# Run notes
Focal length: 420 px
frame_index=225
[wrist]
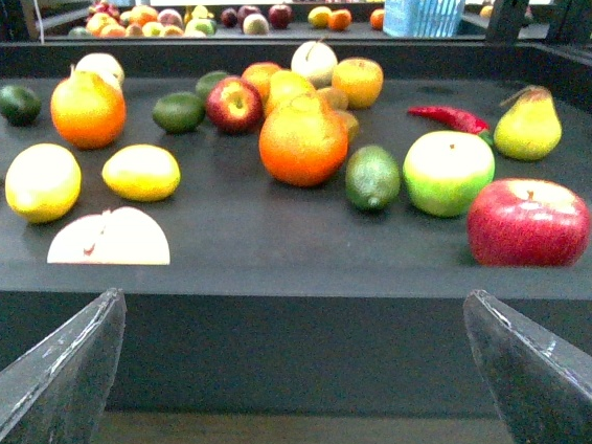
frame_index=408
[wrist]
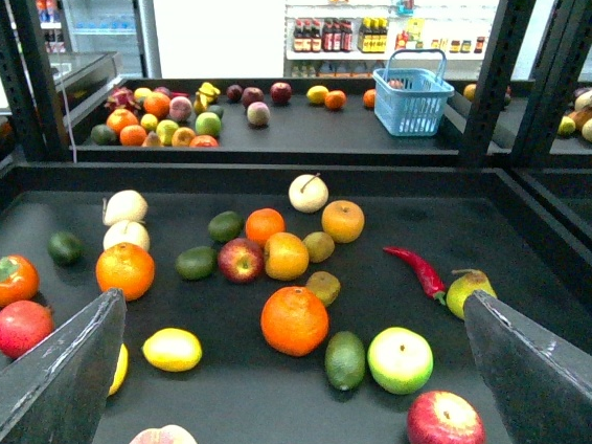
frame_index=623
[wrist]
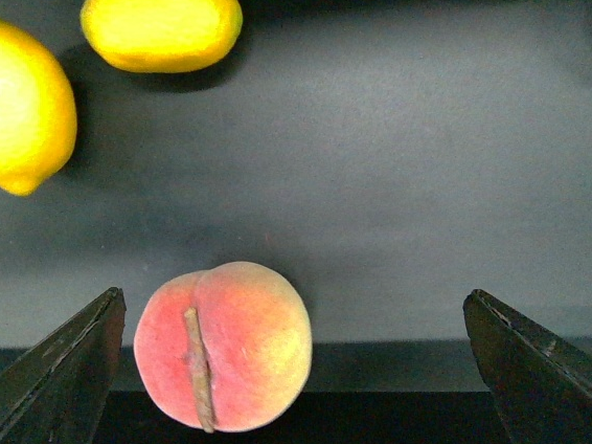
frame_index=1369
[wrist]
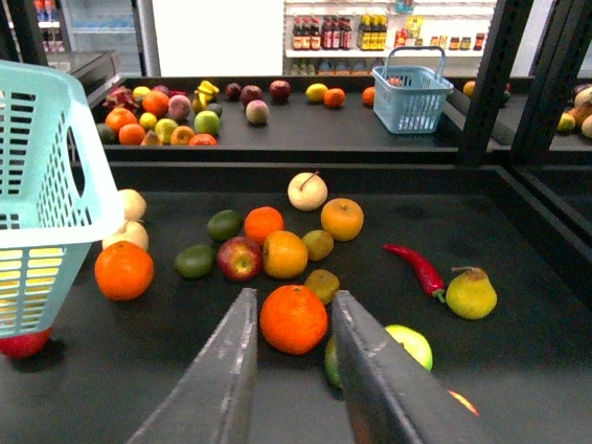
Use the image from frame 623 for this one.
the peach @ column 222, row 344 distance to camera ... 7 inches
